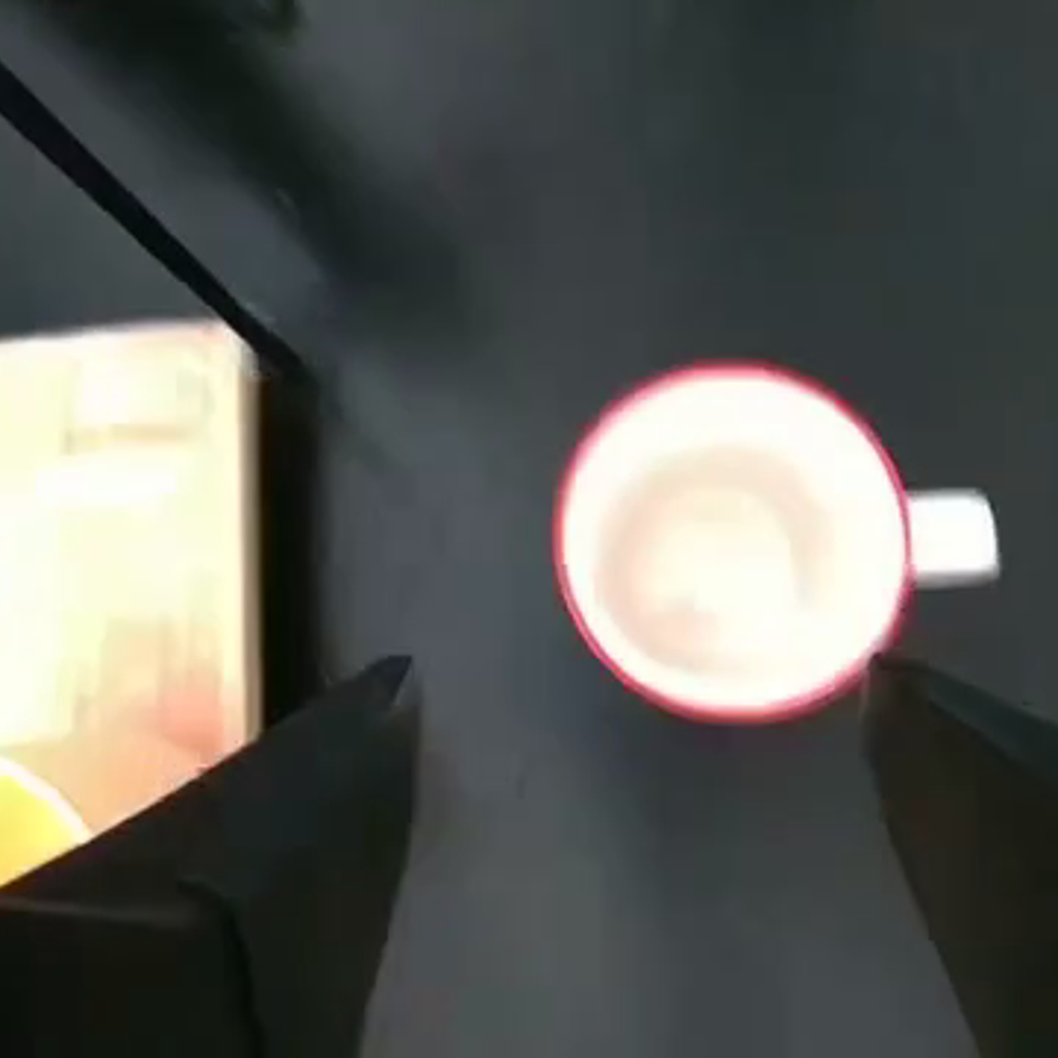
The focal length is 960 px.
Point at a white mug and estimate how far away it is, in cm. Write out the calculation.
Pixel: (750, 542)
Edge pixels: (582, 441), (885, 644)
Span in pixels = √((885 − 582)² + (644 − 441)²) = 365 px
Real span ≈ 8.7 cm
Distance from the camera = focal length × real span ÷ span in pixels = 960 × 8.7 ÷ 365 = 22.9 cm
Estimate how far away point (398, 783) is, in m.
0.09
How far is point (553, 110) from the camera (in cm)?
36.4
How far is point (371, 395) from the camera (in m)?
0.36
